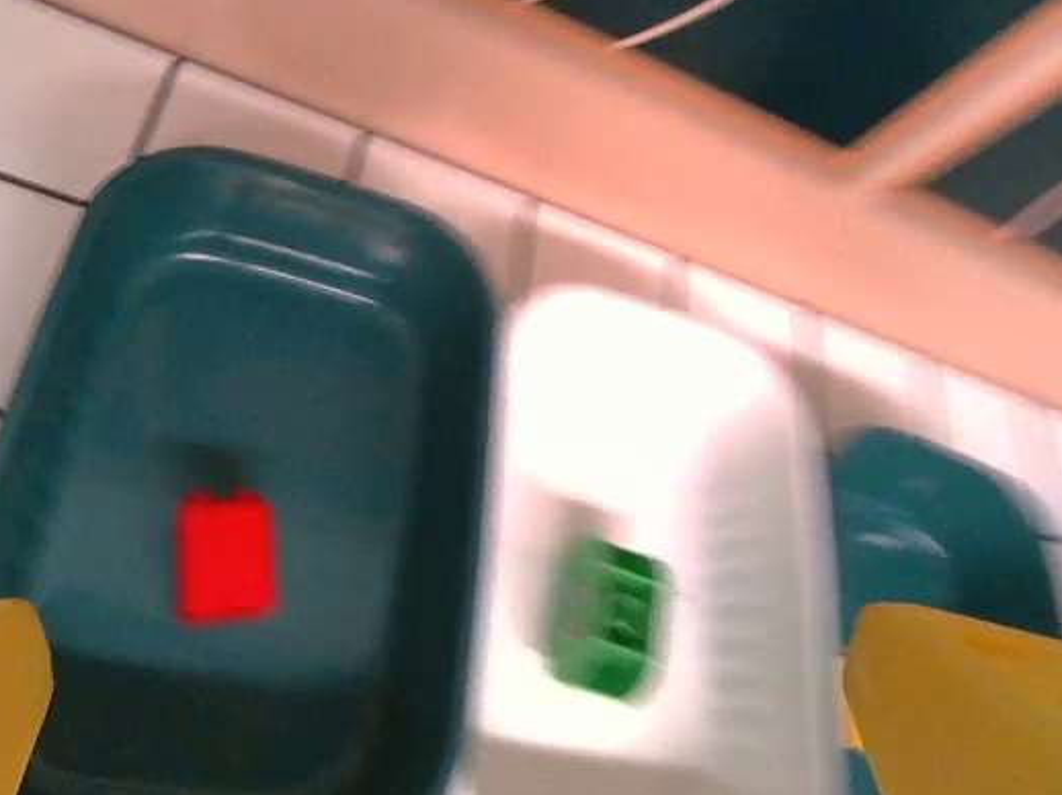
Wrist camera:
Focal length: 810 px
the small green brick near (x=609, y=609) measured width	4.6 cm
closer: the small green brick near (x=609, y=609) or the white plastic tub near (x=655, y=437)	the small green brick
